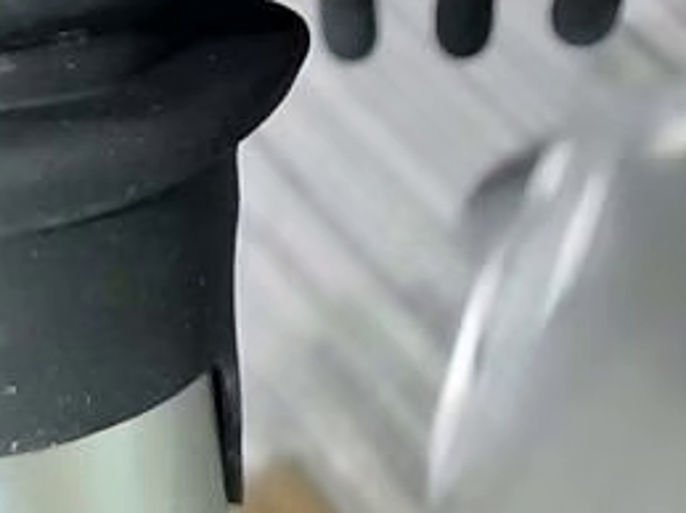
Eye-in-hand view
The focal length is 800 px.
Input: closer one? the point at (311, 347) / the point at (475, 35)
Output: point at (475, 35)
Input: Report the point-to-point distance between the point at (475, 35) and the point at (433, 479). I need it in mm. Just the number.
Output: 513
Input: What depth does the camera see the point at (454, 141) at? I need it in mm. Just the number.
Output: 610
